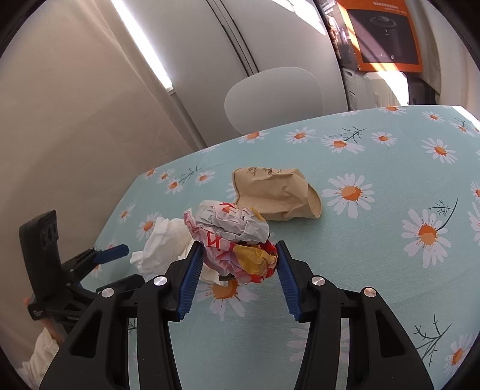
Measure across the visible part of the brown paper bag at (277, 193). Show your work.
Actual span ≈ 4.8 cm
Endpoints: (277, 169), (277, 220)
Span in pixels = 220 - 169 = 51 px
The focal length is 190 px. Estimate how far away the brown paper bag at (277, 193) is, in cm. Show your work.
Distance = focal length * actual span / span in pixels = 190 * 4.8 / 51 = 17.9 cm
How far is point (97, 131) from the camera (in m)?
0.395
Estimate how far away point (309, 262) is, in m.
0.144
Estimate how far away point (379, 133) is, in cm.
20.6
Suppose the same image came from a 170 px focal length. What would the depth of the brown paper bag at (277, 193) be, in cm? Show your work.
Distance = focal length * actual span / span in pixels = 170 * 4.8 / 51 = 16.0 cm
